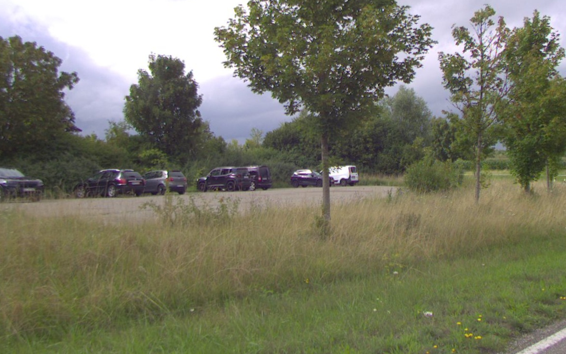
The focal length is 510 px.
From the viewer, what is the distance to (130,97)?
43879 millimetres

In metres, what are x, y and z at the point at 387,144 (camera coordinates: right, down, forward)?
(11.43, -3.42, 54.94)

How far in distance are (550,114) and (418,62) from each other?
12.5 metres

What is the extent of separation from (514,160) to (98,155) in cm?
2758

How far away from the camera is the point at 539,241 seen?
428 inches

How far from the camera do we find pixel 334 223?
35.3 ft

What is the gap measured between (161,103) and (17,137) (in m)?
12.9

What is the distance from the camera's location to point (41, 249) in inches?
291

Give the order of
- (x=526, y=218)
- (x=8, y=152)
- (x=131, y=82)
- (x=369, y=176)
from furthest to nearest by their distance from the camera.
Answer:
1. (x=369, y=176)
2. (x=131, y=82)
3. (x=8, y=152)
4. (x=526, y=218)

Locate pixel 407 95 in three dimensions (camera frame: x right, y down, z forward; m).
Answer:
(14.51, -9.16, 58.85)

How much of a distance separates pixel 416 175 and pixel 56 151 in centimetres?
2308

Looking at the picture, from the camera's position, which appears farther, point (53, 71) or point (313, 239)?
point (53, 71)

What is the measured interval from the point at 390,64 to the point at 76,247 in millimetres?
6710

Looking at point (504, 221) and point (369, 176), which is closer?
point (504, 221)

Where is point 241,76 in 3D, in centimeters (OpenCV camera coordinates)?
(-82, -191, 1004)

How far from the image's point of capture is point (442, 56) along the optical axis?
54.9ft

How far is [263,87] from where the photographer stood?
34.1 ft

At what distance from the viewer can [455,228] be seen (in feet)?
34.1

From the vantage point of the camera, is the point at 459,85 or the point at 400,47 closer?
the point at 400,47

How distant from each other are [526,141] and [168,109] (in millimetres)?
29466

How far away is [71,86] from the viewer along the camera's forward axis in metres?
33.2

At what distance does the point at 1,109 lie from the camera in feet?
103

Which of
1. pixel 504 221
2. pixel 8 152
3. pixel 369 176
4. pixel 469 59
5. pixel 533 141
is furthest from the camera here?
pixel 369 176
